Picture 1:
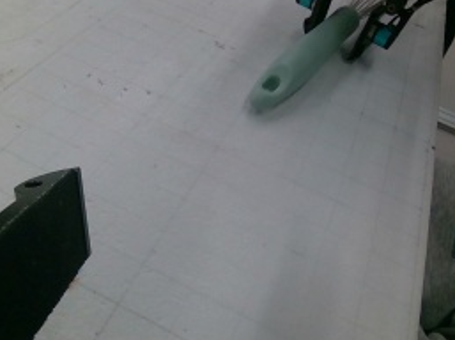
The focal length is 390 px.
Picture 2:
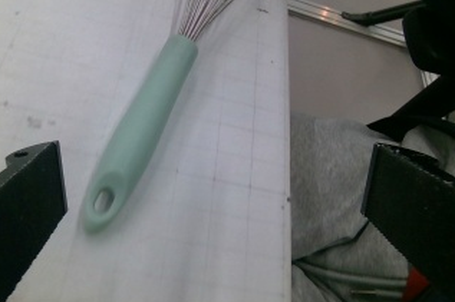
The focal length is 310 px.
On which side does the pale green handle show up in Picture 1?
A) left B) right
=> B
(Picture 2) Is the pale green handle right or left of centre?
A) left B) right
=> A
